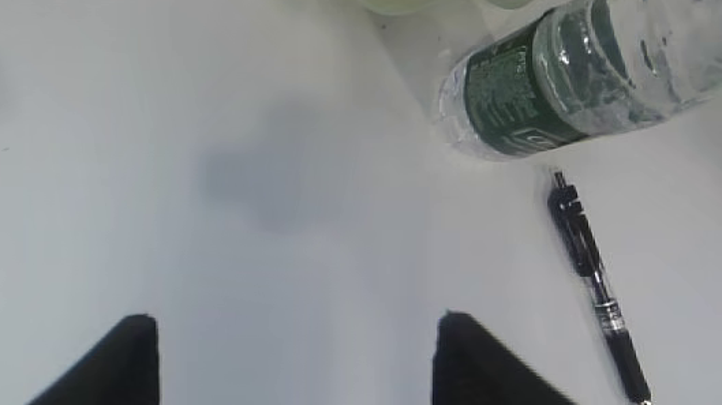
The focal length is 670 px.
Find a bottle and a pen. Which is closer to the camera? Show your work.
Bottle: at (623, 57), depth ≈ 25.2 cm
Pen: at (565, 205), depth ≈ 36.6 cm
Depths: 25.2 < 36.6
Closer to the camera: bottle
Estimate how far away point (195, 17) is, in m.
0.32
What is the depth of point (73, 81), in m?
0.30
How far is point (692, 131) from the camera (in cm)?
41.2
